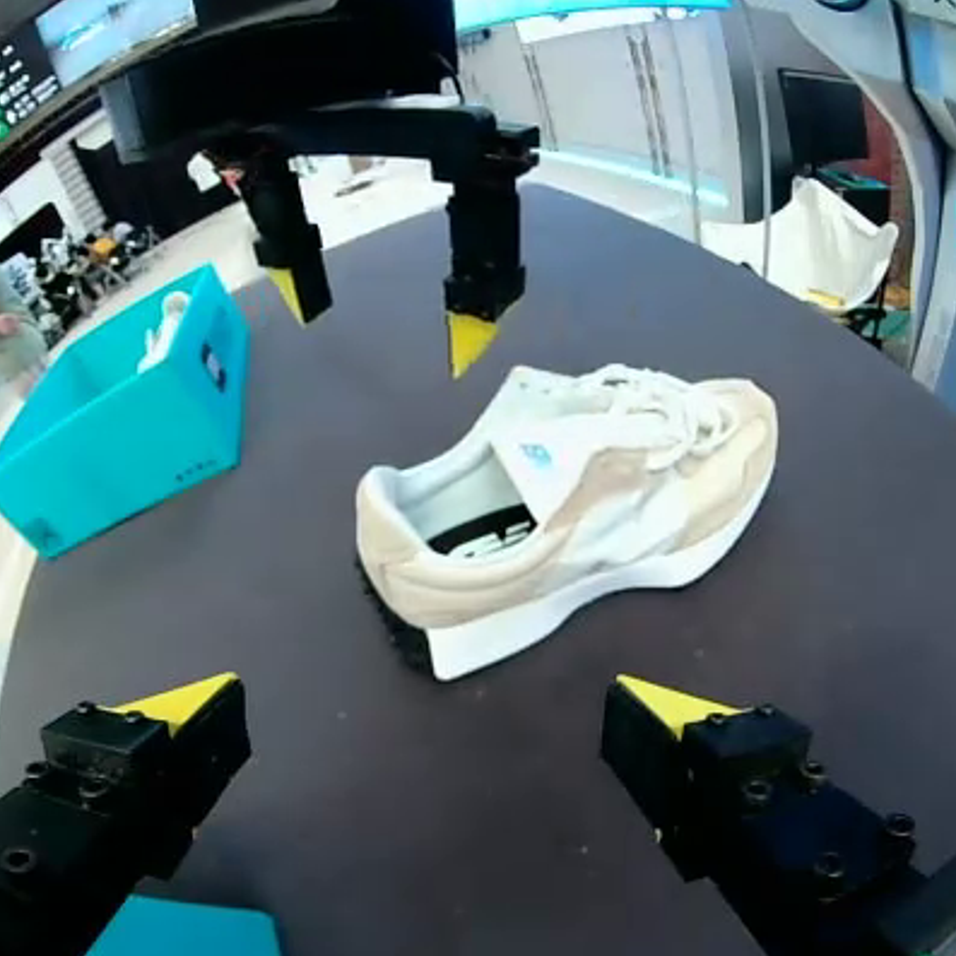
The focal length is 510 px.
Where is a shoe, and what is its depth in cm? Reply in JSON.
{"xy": [608, 480], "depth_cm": 22.7}
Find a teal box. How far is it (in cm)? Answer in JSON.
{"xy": [104, 441], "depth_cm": 42.9}
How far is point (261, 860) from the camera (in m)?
0.226
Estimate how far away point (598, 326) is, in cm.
49.2
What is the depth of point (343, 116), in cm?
12.6
